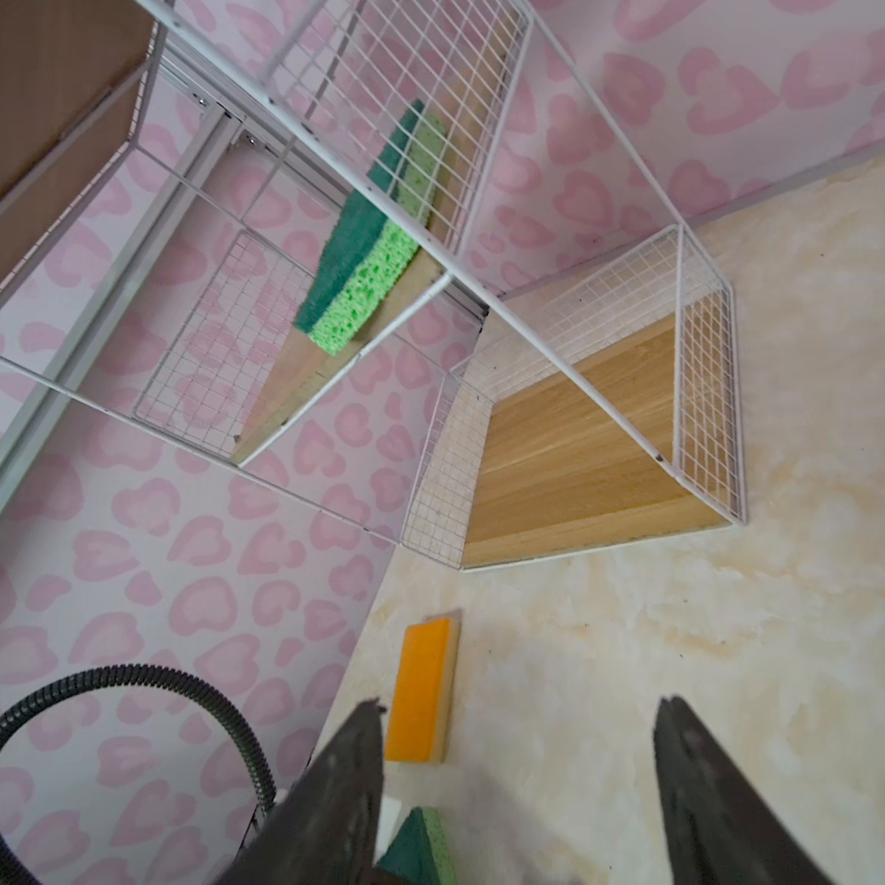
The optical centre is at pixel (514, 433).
[request] Starting at the gripper's fingertips, how far do you go along each camera axis (x forward, y left, z up) to get to the green sponge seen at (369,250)? Answer in cm as x, y, z.
[reply] (9.8, 5.6, 12.1)
